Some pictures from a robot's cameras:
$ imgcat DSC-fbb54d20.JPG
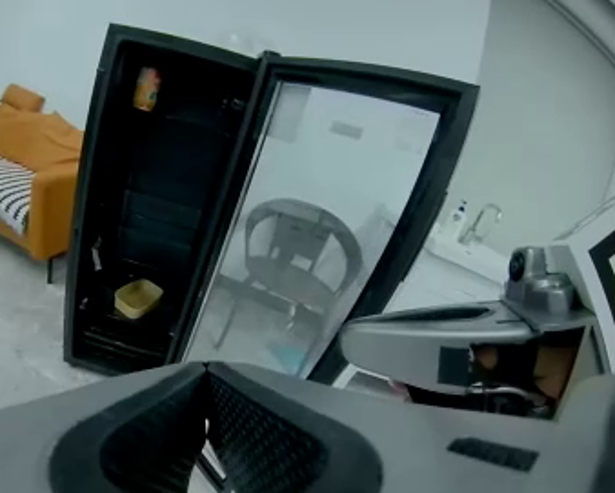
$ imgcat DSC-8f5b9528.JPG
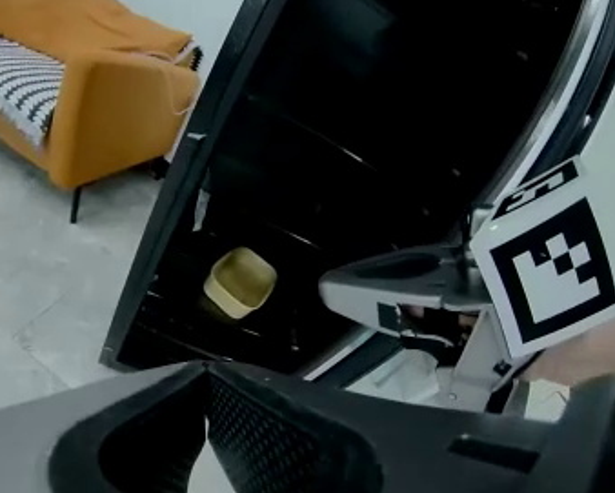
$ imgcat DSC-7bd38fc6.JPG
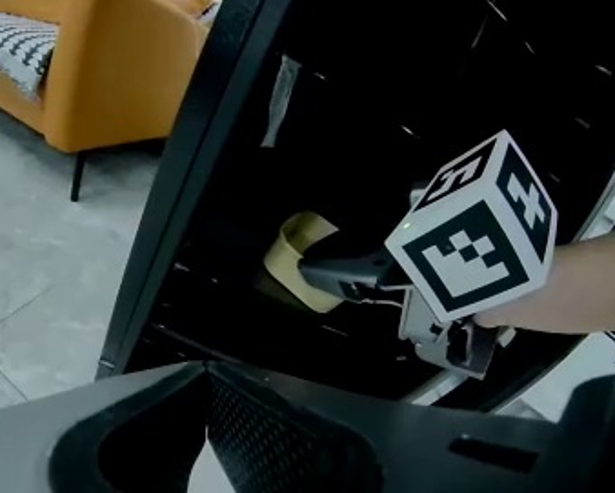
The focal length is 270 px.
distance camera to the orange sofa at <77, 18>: 10.6 inches
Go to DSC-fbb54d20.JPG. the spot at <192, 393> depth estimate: 3.5 inches
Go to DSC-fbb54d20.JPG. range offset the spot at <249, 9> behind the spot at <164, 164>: 12.4 inches
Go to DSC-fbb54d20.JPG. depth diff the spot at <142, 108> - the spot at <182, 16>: -20.2 inches
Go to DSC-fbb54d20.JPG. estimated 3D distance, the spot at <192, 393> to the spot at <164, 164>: 33.6 inches
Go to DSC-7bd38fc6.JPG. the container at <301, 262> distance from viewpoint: 11.0 inches
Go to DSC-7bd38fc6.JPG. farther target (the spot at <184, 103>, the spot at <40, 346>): The spot at <40, 346>
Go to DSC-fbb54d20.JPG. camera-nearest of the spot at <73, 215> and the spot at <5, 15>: The spot at <73, 215>
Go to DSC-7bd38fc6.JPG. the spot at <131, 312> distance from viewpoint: 7.9 inches
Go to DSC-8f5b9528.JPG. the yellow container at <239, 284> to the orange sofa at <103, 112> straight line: 21.9 inches
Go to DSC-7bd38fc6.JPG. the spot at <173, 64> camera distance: 22.8 inches
